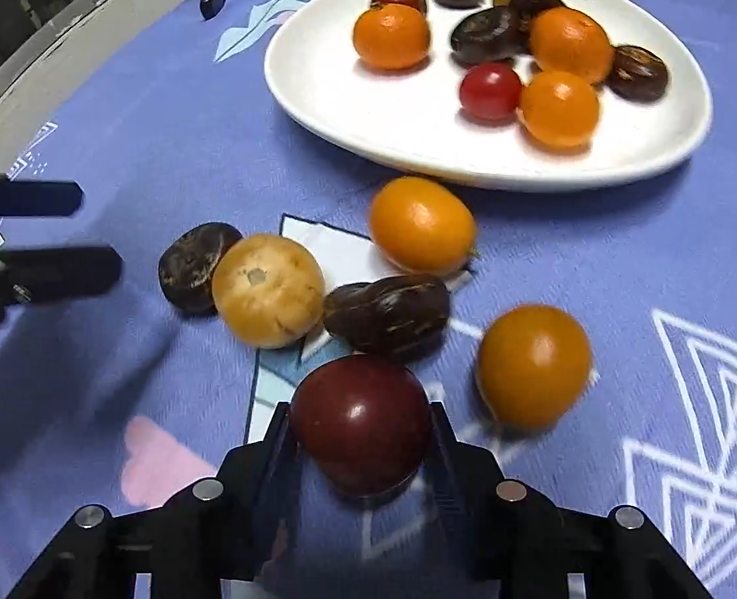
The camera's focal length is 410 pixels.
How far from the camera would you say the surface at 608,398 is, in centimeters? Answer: approx. 12.1cm
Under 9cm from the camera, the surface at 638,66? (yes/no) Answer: no
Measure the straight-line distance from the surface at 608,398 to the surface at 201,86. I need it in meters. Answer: approx. 0.330m
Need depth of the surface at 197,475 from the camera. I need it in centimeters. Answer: approx. 13.6cm
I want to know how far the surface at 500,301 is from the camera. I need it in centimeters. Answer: approx. 14.6cm
